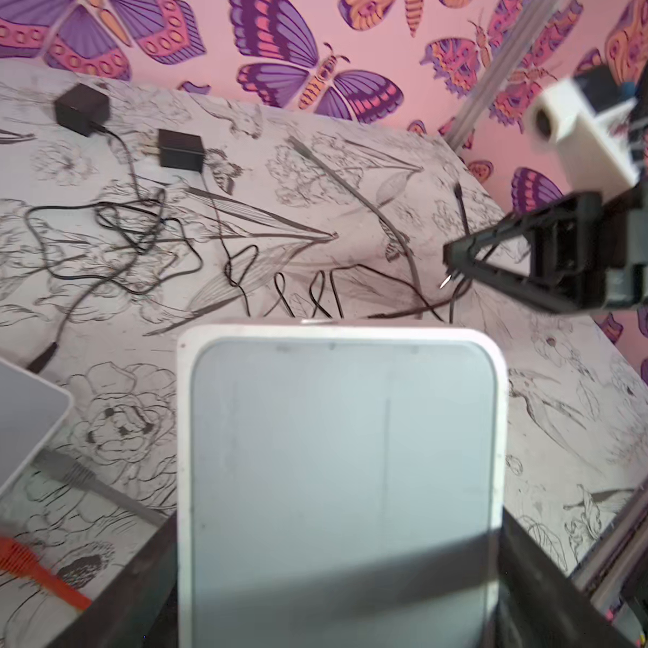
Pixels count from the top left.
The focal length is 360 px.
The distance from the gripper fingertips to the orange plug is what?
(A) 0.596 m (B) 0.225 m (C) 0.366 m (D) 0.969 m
B
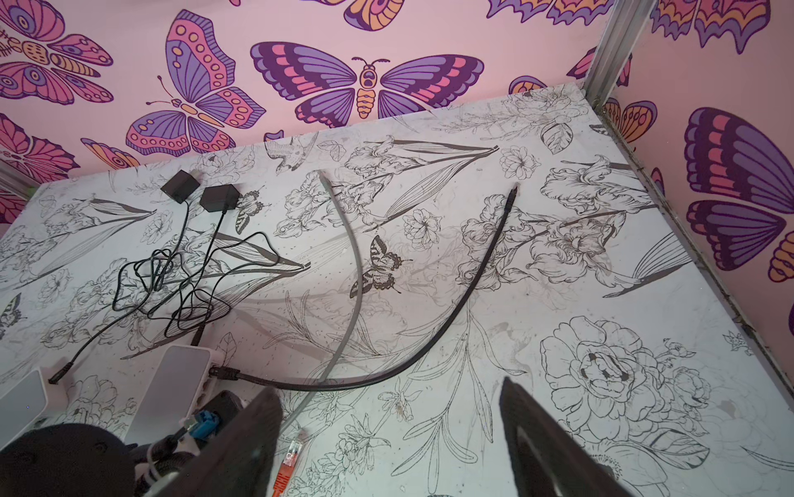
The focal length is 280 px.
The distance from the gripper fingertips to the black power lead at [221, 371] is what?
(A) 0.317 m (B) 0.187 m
A
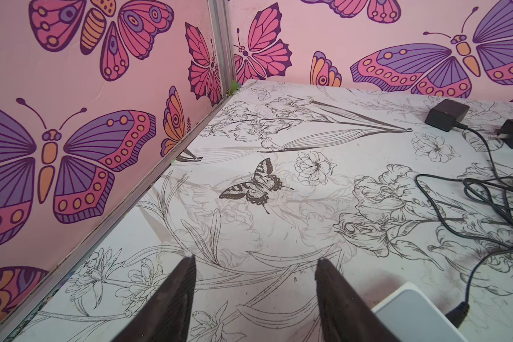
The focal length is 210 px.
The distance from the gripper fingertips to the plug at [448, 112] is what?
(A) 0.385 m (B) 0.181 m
A
